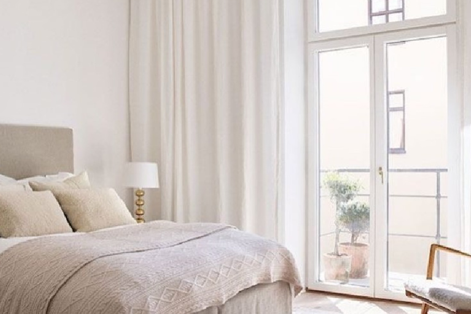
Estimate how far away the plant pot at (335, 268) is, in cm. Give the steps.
Opposite edges: (340, 253), (340, 283)
True size ≈ 25.5 cm
Apparent size = 283 - 253 = 30 px
Focal length ≈ 570 px
Depth = focal length * true size / apparent size = 570 * 25.5 / 30 = 484.5 cm
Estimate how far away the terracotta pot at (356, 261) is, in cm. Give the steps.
Opposite edges: (355, 242), (355, 279)
True size ≈ 30.6 cm
Apparent size = 279 - 242 = 37 px
Depth = focal length * true size / apparent size = 570 * 30.6 / 37 = 471.4 cm
